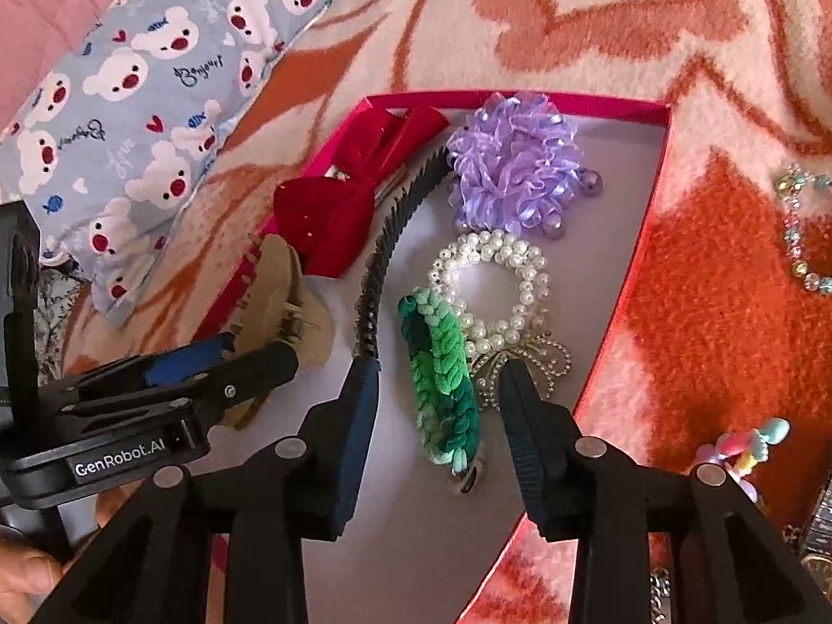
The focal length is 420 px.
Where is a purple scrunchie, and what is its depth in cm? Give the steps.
Location: (516, 155)
Edge pixels: (453, 164), (580, 164)
Span in pixels = 580 - 453 = 127 px
Real span ≈ 6.1 cm
Distance from the camera = focal length * real span / span in pixels = 420 * 6.1 / 127 = 20.2 cm
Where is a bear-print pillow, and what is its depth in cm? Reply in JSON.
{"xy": [119, 133], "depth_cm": 31.9}
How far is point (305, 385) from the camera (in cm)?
20.6
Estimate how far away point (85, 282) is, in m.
0.477
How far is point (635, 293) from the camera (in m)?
0.162
